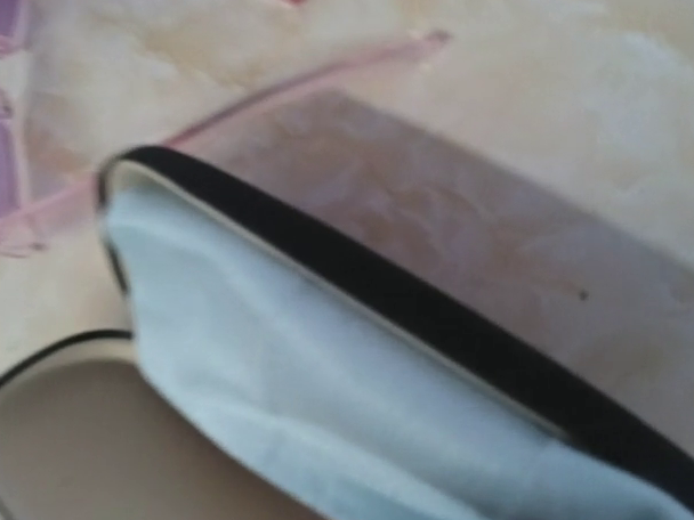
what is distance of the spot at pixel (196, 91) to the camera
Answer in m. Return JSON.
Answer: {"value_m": 0.175}
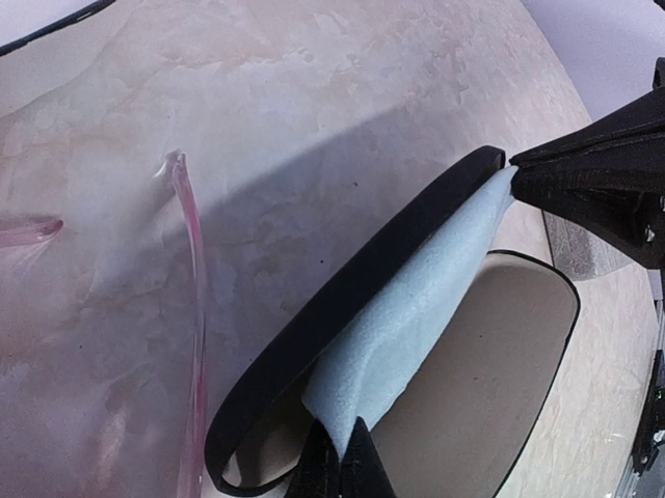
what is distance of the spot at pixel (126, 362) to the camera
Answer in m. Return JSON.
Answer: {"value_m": 0.096}
